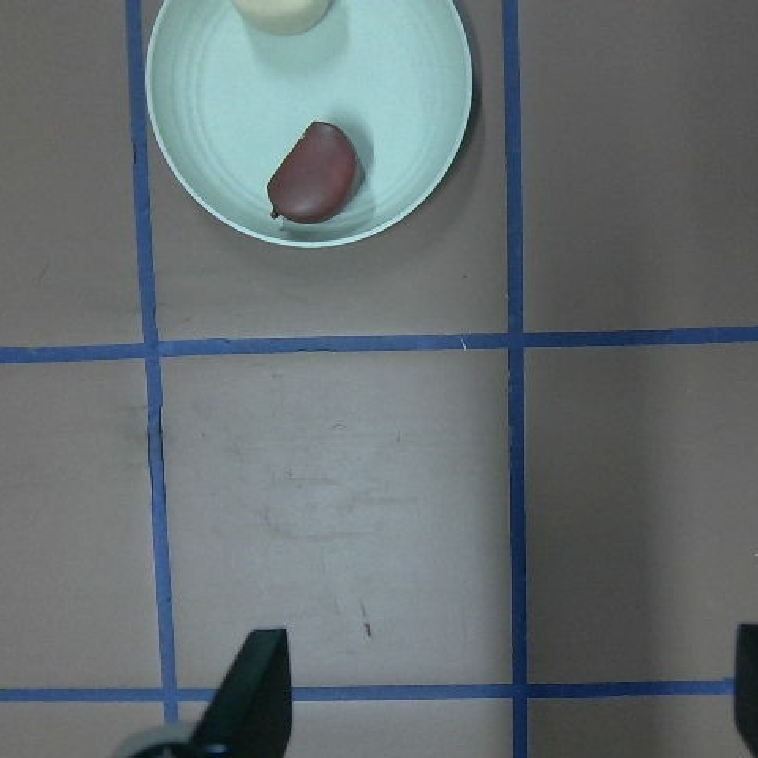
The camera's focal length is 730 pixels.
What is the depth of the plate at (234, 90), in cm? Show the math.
Actual size ≈ 19.3 cm
Edge pixels: (152, 123), (466, 123)
Size in pixels = 466 - 152 = 314 px
Distance = focal length · actual size / size in pixels = 730 · 19.3 / 314 = 44.9 cm
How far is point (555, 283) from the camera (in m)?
0.47
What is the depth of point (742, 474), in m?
0.48
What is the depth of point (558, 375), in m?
0.48
